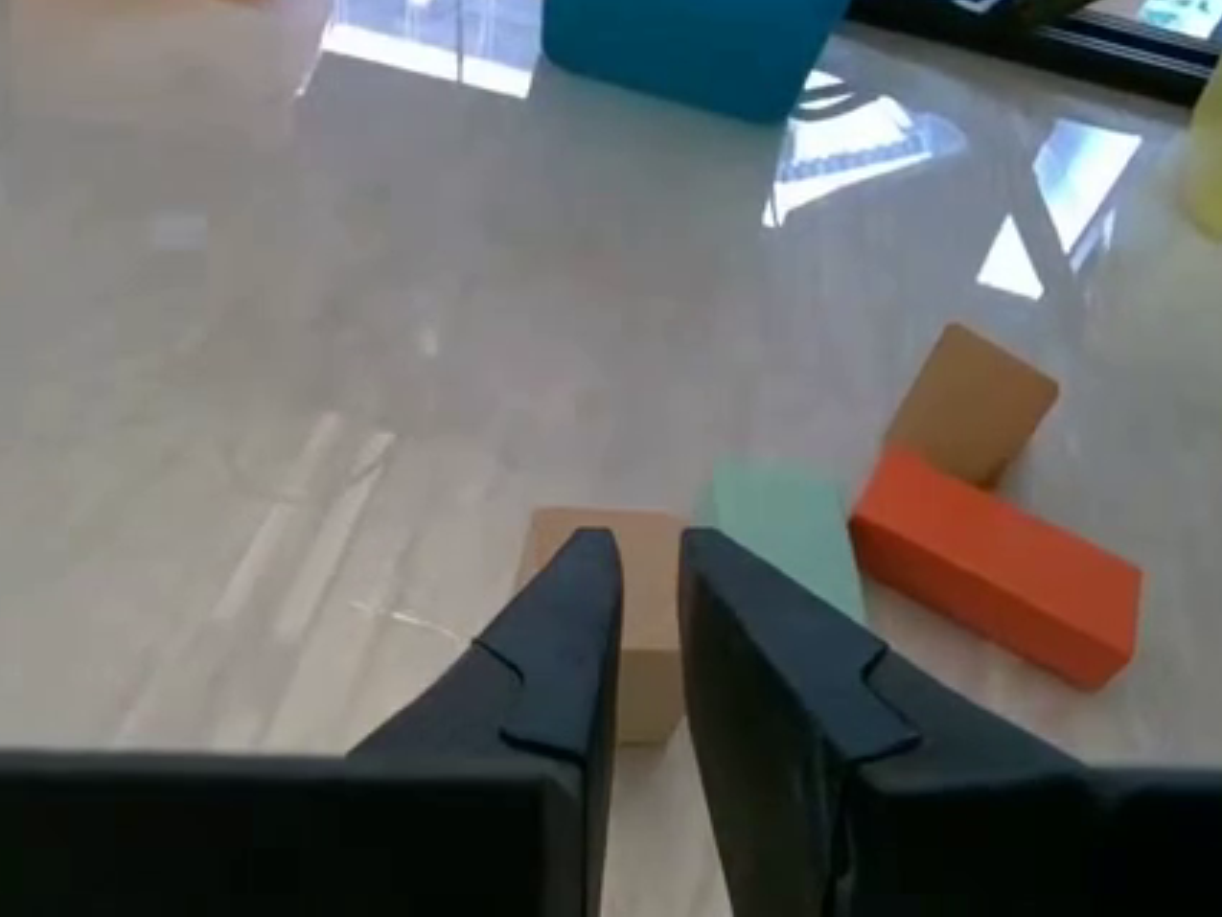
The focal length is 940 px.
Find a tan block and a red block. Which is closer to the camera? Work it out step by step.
Tan block: pixel (979, 398), depth ≈ 21.6 cm
Red block: pixel (993, 567), depth ≈ 19.5 cm
Compare the depths: 19.5 < 21.6
Closer: red block
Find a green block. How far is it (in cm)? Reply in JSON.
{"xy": [774, 504], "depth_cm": 19.7}
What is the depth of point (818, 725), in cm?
6.1
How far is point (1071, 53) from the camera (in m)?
0.494
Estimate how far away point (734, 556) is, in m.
0.094
